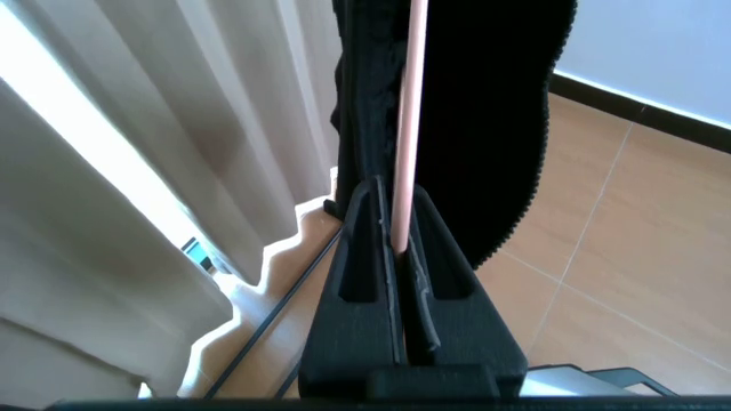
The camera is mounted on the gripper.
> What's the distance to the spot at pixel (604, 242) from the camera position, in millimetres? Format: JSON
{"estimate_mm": 1225}
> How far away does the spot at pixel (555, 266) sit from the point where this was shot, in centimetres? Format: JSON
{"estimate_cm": 119.7}
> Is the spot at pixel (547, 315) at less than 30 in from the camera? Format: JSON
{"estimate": false}
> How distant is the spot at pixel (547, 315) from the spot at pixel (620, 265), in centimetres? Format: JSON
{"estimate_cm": 30.6}
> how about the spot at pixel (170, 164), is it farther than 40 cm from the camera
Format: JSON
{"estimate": true}
